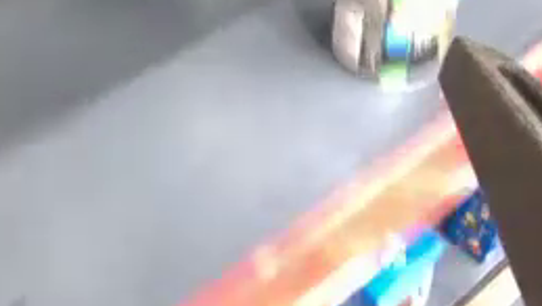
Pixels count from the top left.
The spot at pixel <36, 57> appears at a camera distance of forty-two centimetres.
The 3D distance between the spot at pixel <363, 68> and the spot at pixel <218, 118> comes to ten centimetres.
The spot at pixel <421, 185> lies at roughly forty-one centimetres from the camera.
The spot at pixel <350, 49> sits forty-three centimetres from the camera.
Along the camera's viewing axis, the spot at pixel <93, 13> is forty-six centimetres out.
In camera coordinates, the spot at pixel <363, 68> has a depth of forty-three centimetres.
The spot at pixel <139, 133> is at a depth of thirty-nine centimetres.
